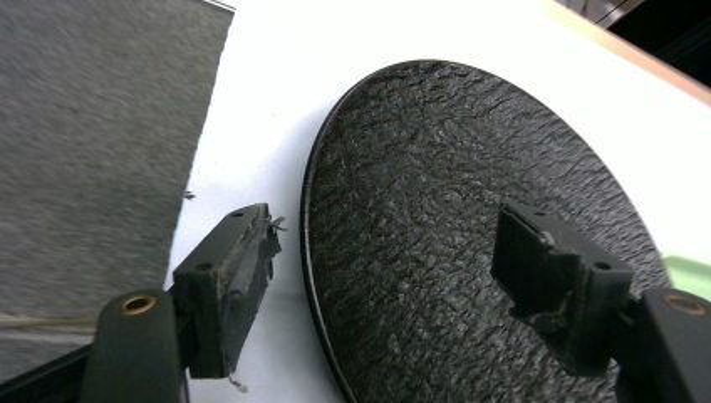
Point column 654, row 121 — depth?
15.1 in
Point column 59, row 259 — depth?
24.7 in
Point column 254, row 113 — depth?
6.3 in
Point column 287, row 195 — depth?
5.9 in
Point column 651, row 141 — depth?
13.9 in
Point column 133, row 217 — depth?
27.8 in
